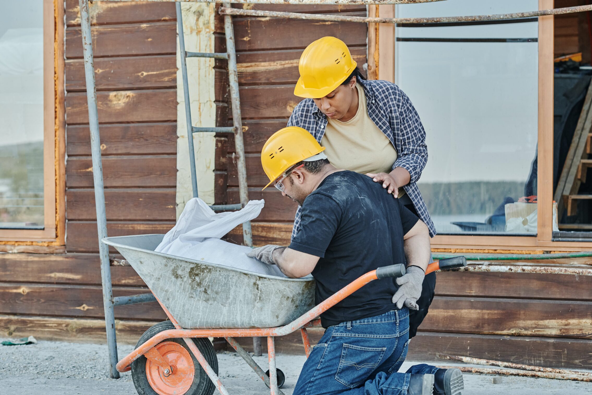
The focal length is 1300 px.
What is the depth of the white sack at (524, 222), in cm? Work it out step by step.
Edges: (505, 222), (537, 221)
Real size ≈ 18.8 cm
Size in the image = √((537 − 505)² + (222 − 221)²) = 32 px
Distance from the camera = focal length × real size / size in the image = 1300 × 18.8 / 32 = 763.8 cm
